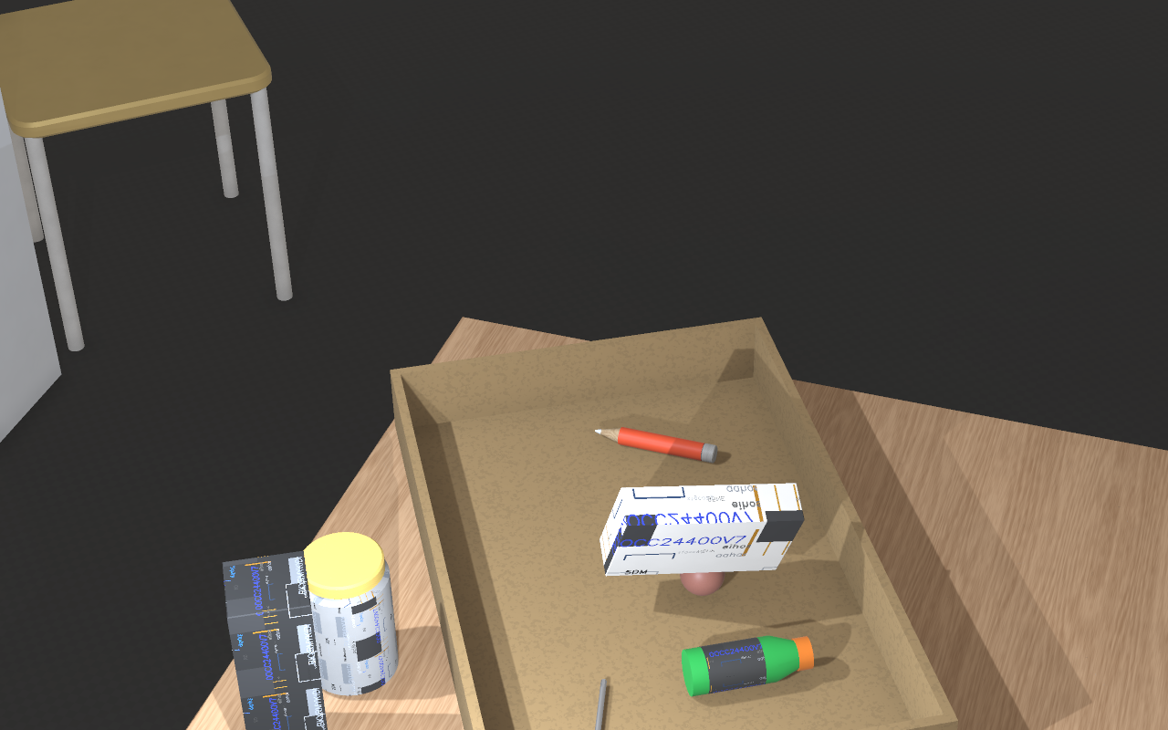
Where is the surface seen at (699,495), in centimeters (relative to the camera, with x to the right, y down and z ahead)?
(10.4, 11.8, 187.8)

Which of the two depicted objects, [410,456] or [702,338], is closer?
[410,456]

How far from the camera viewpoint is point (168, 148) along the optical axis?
419.4cm

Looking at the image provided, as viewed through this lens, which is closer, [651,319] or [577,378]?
[577,378]

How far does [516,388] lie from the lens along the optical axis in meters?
2.191

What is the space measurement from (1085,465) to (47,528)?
178.1 cm

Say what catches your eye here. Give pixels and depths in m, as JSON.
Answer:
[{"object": "bottle", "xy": [744, 663], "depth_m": 1.853}]

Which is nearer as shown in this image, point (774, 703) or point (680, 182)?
point (774, 703)

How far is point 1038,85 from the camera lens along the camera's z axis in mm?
4330

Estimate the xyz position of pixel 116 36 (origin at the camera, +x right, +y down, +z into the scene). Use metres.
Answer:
(-0.812, -0.571, 3.604)

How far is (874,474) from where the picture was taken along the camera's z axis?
83.48 inches

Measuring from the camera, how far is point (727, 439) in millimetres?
2166

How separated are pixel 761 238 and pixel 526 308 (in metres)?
0.485

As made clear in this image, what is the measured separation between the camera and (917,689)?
71.49 inches

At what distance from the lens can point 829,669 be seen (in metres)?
1.897

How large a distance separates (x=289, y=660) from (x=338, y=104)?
272.4 centimetres

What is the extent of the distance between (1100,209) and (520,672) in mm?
2366

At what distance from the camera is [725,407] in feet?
7.249
